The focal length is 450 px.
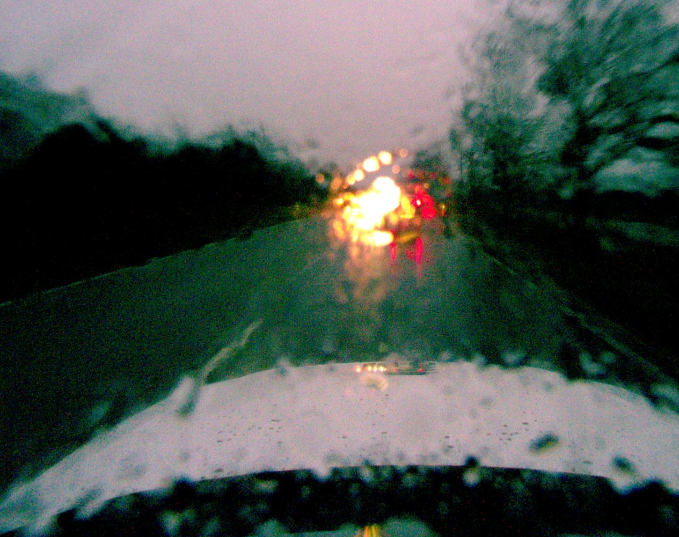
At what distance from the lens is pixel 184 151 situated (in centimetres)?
2277

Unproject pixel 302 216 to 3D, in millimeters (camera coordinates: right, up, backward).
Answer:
(-2265, 3342, -29515)

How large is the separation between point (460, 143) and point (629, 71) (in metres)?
29.2

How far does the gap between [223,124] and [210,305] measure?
25.4 metres

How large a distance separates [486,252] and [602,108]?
5313 mm

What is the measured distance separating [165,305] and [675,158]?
10884 millimetres

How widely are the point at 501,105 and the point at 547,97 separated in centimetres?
1280

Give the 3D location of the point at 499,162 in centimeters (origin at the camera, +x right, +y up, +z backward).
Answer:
(980, 633, -2620)

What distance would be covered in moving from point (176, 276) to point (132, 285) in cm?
88

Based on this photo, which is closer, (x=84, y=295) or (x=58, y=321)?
(x=58, y=321)

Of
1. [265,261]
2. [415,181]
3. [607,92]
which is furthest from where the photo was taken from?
[415,181]

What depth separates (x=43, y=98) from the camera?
14.5 metres

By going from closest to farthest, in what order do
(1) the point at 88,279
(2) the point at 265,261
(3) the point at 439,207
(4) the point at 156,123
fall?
(1) the point at 88,279 → (2) the point at 265,261 → (4) the point at 156,123 → (3) the point at 439,207

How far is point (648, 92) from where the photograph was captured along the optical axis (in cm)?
1050

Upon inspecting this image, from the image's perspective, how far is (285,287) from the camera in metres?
7.92

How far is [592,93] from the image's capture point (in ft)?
40.3

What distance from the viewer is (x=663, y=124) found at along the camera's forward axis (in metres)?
11.8

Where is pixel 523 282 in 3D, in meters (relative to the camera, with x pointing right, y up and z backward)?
(3.17, -0.24, -7.63)

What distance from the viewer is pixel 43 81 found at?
14.5 metres

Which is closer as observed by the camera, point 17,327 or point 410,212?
point 17,327

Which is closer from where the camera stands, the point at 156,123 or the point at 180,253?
the point at 180,253

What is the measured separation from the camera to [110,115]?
668 inches

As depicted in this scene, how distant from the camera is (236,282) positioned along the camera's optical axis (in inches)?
324
